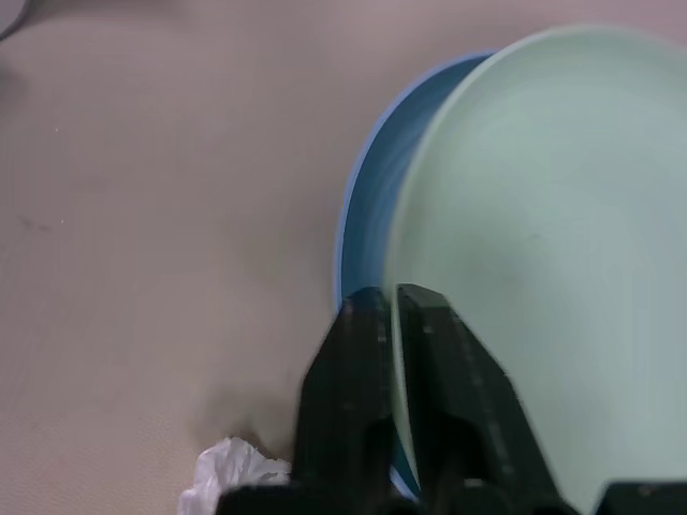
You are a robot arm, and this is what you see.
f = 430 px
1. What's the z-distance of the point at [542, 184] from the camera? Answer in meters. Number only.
0.138
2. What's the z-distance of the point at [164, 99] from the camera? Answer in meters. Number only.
0.150
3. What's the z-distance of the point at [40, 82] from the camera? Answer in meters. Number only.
0.138
